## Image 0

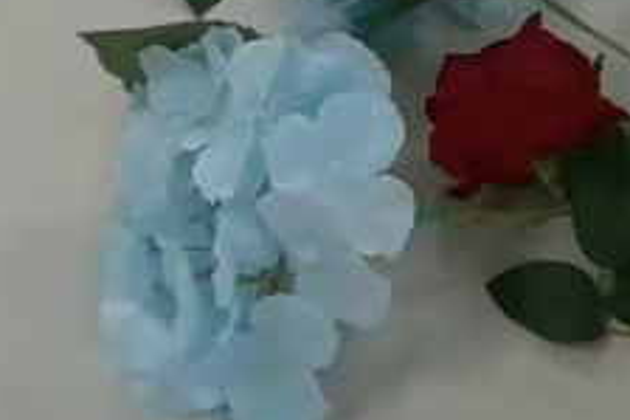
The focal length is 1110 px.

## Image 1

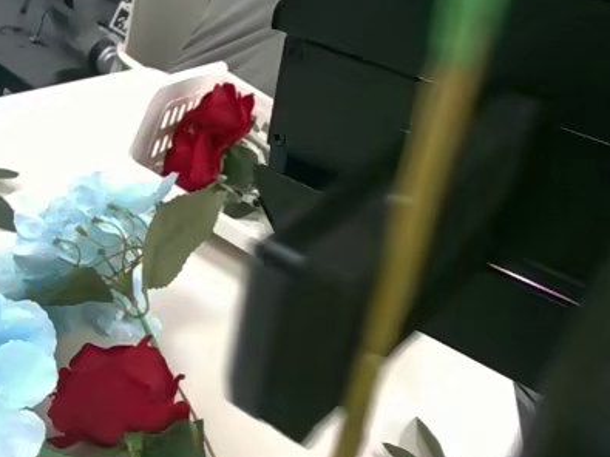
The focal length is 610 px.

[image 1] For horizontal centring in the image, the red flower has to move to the right.
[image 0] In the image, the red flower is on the right.
